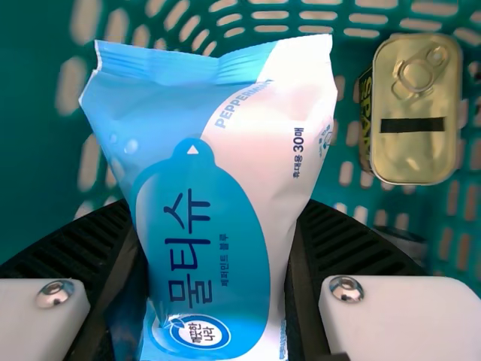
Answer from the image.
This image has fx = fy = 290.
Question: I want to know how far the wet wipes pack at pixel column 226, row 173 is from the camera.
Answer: 0.082 metres

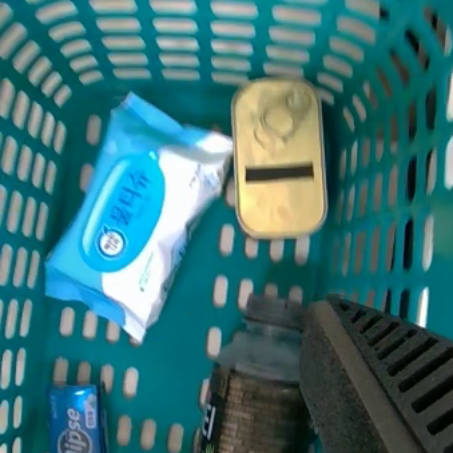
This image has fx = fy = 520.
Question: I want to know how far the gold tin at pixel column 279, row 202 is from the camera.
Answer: 0.326 metres

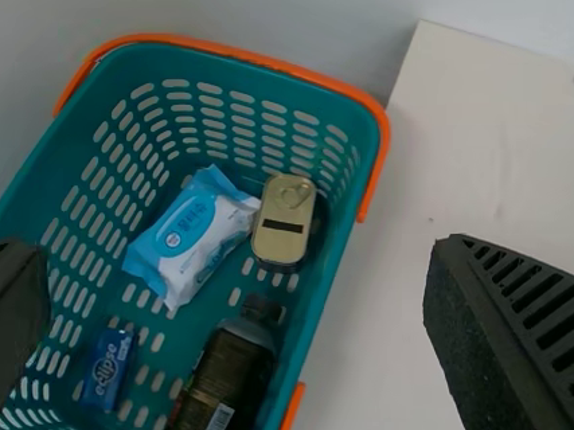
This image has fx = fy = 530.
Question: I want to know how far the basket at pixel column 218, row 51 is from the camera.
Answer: 0.479 metres

